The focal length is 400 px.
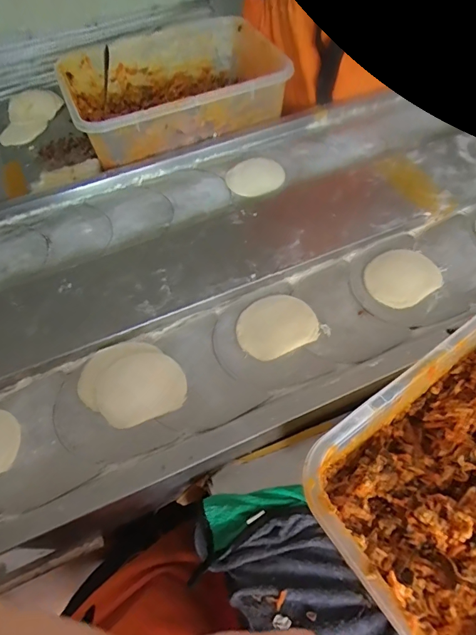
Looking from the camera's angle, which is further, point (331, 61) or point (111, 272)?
point (331, 61)

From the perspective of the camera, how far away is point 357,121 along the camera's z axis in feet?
2.426

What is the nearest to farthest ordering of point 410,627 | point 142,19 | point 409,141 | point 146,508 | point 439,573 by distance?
1. point 410,627
2. point 439,573
3. point 146,508
4. point 409,141
5. point 142,19

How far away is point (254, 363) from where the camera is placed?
48.0 cm

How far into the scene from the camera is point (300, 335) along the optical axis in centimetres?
49.5

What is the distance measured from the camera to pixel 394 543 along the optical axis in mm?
348

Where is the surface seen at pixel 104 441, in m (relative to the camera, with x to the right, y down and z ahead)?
(-0.147, 0.137, 0.437)

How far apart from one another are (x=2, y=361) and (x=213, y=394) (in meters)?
0.276

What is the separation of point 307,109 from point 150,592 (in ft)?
2.691

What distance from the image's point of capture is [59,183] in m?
0.706

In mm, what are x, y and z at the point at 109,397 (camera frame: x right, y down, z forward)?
(-147, 91, 456)

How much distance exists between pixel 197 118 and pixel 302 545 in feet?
2.109

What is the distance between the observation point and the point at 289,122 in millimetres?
755

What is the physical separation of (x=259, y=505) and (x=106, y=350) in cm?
25.4

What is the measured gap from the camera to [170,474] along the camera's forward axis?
405mm

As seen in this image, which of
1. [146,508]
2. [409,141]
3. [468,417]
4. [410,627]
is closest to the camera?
[410,627]

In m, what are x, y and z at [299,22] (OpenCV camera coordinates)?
(0.106, -0.512, 0.691)

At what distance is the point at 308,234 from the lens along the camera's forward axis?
56.7 cm

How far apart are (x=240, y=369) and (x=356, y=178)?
37.0 cm

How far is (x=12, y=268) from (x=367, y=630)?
612mm

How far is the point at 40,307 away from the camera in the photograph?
0.519m

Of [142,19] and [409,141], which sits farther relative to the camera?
[142,19]

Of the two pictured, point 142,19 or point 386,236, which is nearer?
point 386,236
